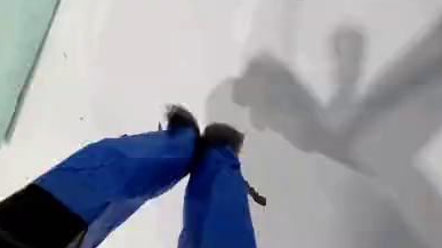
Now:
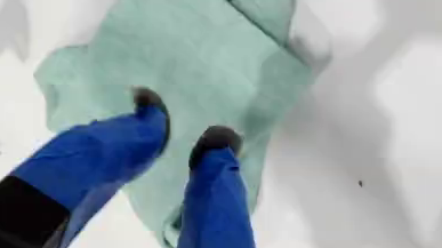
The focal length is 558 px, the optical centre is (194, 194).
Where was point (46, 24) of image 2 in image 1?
out of view
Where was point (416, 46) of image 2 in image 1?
out of view
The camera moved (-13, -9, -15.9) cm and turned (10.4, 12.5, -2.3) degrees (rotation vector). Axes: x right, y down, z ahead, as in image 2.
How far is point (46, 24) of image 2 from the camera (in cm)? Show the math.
Same point in image 1: out of view, so can't triangulate
Depth by eye ≈ 46.9 cm
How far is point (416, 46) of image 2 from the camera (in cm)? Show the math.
Same point in image 1: out of view, so can't triangulate
Depth by eye ≈ 30.8 cm
